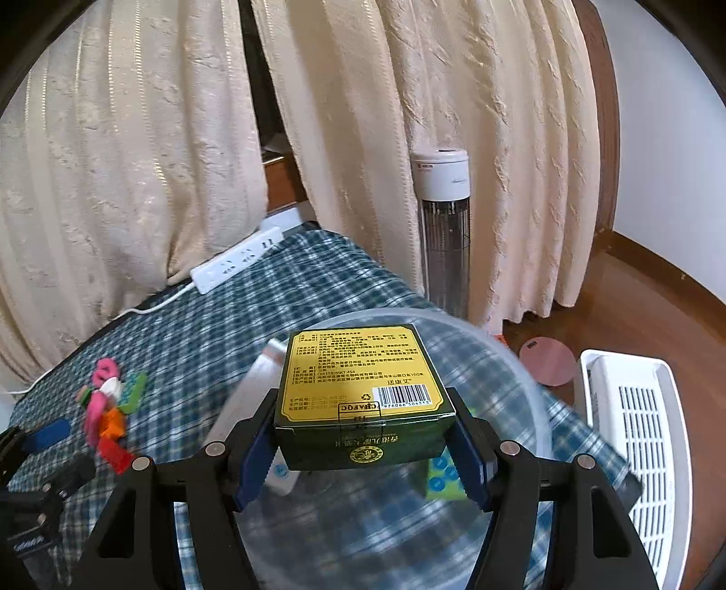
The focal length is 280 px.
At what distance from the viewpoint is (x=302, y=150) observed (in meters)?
0.463

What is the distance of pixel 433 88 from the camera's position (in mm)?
498

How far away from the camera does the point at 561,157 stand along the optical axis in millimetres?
672

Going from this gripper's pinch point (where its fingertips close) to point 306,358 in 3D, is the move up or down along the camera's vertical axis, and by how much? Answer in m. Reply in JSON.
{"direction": "up", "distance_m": 0.021}

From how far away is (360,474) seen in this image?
169mm

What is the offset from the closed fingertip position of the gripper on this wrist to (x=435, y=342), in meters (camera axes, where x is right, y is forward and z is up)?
(0.062, 0.114, 0.016)

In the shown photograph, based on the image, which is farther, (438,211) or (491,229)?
(491,229)

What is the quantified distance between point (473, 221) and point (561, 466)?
0.792 metres

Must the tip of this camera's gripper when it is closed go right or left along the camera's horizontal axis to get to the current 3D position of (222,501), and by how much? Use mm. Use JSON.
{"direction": "left", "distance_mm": 36}

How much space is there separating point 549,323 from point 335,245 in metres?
1.188

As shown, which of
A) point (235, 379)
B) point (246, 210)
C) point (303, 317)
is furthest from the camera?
point (246, 210)

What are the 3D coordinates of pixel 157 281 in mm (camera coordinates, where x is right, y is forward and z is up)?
(-411, 440, 77)

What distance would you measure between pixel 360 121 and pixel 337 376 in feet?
1.530

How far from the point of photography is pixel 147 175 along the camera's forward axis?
0.337 metres

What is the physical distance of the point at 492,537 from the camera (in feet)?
0.138

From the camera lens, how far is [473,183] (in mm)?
664

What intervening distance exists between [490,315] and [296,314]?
790 mm

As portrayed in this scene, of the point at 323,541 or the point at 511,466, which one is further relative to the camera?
the point at 323,541

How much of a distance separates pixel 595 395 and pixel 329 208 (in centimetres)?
59.9

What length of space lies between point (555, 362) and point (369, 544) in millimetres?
1180

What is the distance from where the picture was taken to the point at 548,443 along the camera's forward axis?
0.408 ft

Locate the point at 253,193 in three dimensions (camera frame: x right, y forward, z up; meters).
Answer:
(-0.185, 0.404, 0.210)

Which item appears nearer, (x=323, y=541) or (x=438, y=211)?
(x=323, y=541)

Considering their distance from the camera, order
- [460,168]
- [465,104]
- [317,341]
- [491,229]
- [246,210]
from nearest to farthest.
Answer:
[317,341] < [246,210] < [460,168] < [465,104] < [491,229]

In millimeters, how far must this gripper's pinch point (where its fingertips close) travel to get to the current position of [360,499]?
83

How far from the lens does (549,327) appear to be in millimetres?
1140

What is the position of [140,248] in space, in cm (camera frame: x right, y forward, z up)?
(-40.5, 37.4, 12.9)
